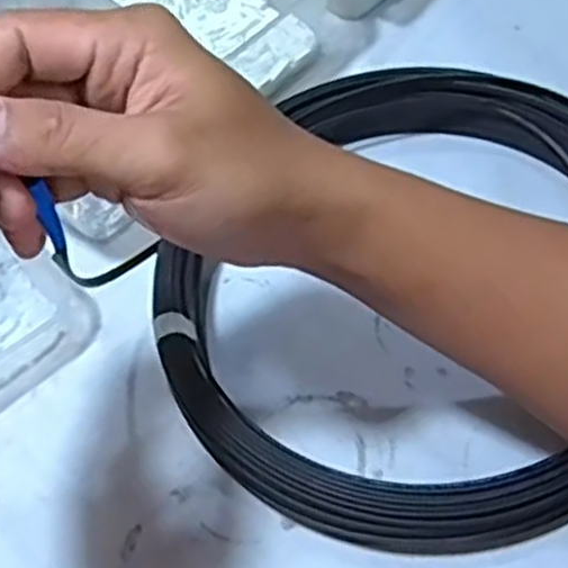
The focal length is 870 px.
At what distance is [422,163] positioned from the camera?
1.766 ft

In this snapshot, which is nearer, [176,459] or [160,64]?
[160,64]

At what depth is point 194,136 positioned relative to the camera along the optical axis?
0.275m

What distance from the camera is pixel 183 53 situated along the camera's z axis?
0.959 feet

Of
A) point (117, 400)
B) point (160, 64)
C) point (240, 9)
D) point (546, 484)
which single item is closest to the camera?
point (160, 64)

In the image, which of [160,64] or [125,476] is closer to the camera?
[160,64]

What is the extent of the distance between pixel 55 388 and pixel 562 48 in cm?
38.5

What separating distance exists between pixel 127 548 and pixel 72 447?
2.56 inches

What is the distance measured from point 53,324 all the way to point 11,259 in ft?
0.163

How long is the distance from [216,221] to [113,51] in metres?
0.063

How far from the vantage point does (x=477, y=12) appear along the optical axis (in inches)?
23.52

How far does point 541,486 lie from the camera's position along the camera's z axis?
0.379 meters

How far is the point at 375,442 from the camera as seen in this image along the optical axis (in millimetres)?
445

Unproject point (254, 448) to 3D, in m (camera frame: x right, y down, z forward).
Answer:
(-0.014, 0.079, 0.418)

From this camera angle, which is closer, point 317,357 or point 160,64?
point 160,64

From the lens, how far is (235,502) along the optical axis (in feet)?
1.435

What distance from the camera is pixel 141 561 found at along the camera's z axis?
43.0 cm

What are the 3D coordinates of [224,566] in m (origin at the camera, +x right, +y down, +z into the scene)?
(-0.029, 0.137, 0.422)

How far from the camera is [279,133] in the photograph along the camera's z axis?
29.8 centimetres

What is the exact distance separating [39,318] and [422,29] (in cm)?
31.7

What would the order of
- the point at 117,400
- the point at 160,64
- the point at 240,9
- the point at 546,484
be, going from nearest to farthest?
the point at 160,64, the point at 546,484, the point at 117,400, the point at 240,9

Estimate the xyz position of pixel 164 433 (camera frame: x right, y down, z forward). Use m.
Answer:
(-0.062, 0.079, 0.463)

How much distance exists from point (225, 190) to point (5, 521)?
0.843 ft
